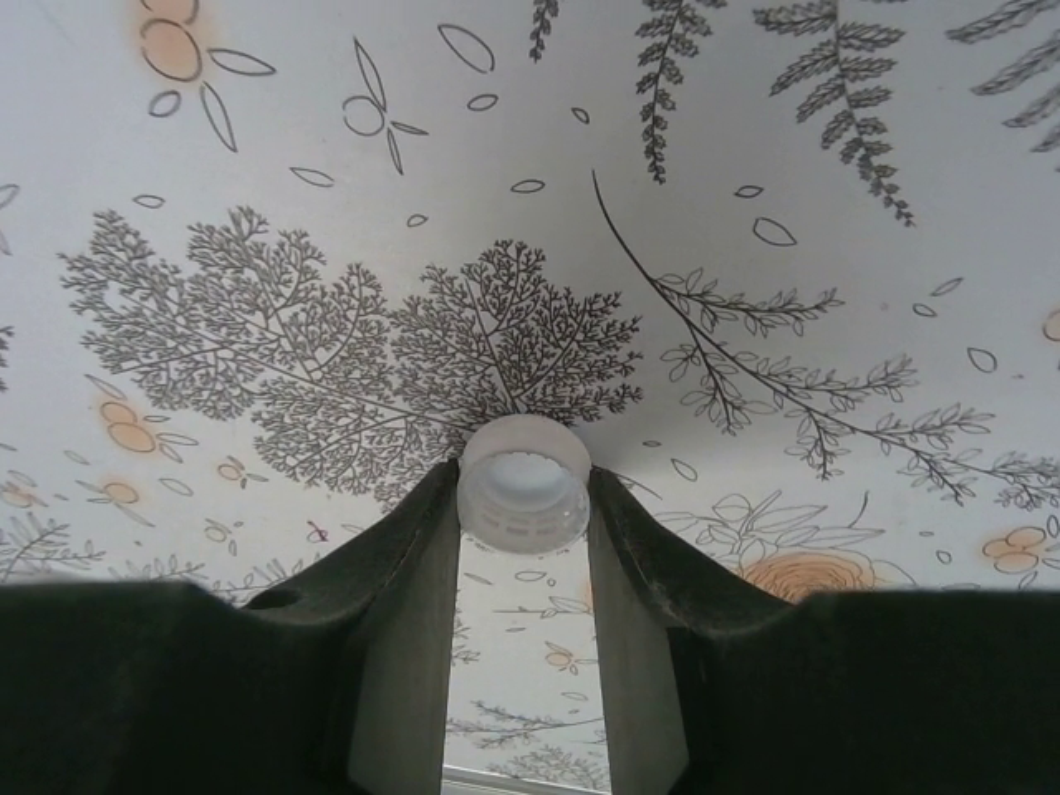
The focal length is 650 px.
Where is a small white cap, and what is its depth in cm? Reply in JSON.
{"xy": [524, 464], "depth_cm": 14.2}
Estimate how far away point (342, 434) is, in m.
0.153
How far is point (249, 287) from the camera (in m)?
0.130
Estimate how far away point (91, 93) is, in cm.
10.9
